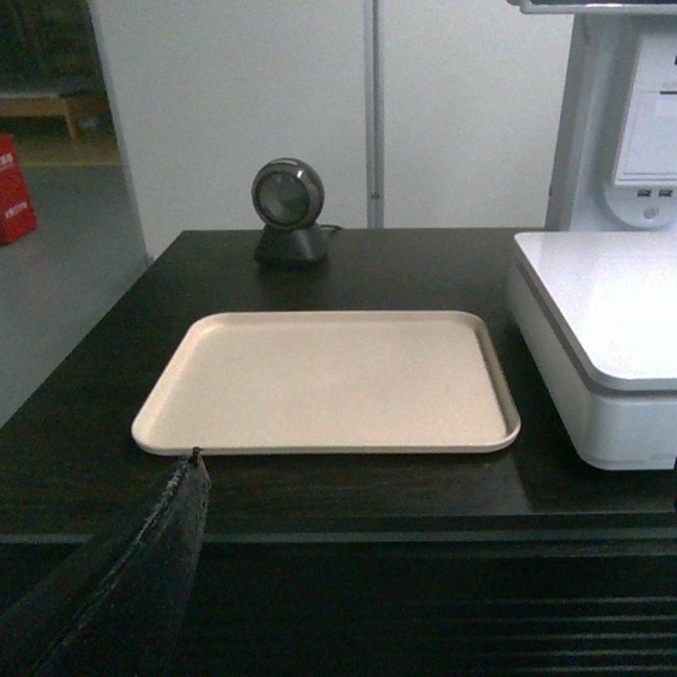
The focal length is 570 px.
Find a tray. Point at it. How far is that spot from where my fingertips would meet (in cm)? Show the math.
Where the fingertips would meet: pixel (436, 478), depth: about 10.0 cm
Tray: pixel (381, 381), depth: about 51.1 cm
Ahead = object depth - fingertip depth = 51.1 - 10.0 = 41.1 cm
Right of the fingertips: about -1.4 cm
Down from the fingertips: about 0.5 cm
Total distance = sqrt(ahead^2 + right^2 + down^2) = sqrt(41.1^2 + (-1.4)^2 + 0.5^2) = 41.1 cm
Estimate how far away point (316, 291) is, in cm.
68.3
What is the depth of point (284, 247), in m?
0.737
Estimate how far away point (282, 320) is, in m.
0.608
